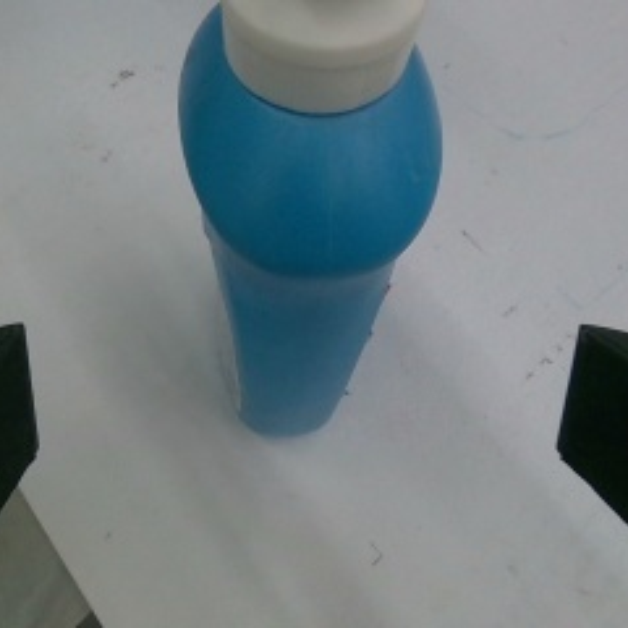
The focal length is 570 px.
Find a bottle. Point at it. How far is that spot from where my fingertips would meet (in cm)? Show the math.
Where the fingertips would meet: pixel (287, 346), depth ~ 11.2 cm
Bottle: pixel (304, 221), depth ~ 10.1 cm
Forward = object depth - fingertip depth = 10.1 - 11.2 = -1.1 cm
Right of the fingertips ~ 0.2 cm
Down from the fingertips ~ -2.3 cm
Total distance = sqrt(forward**2 + right**2 + down**2) = sqrt((-1.1)**2 + 0.2**2 + (-2.3)**2) = 2.6 cm
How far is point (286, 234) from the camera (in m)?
0.10
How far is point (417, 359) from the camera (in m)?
0.26
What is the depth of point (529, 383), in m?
0.25
